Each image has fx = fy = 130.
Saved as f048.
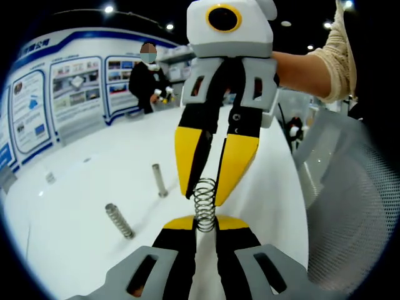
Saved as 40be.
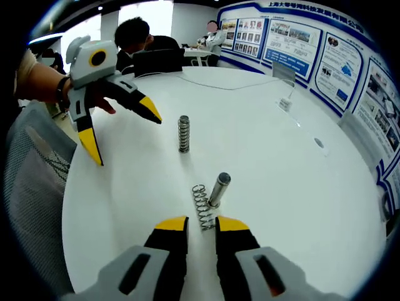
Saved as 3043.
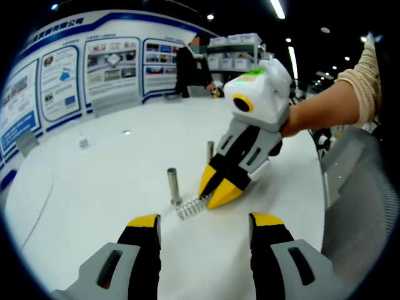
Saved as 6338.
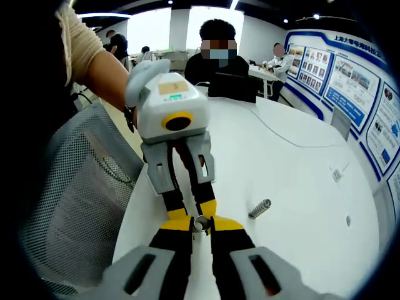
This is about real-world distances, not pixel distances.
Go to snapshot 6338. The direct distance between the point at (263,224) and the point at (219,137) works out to 23.9cm.
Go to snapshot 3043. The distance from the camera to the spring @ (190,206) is 16.0cm.
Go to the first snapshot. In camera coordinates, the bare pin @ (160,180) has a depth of 19.1cm.
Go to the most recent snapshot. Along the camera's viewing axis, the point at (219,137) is 34.9cm out.
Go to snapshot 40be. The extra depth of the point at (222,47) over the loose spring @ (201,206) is 283.7cm.
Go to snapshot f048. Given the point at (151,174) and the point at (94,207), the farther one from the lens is the point at (151,174).
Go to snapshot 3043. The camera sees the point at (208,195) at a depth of 18.4cm.
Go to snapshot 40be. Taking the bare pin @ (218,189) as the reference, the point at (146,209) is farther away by 2.2cm.
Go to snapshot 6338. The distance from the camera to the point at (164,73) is 11.0cm.
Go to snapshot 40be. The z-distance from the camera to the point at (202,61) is 182.8cm.
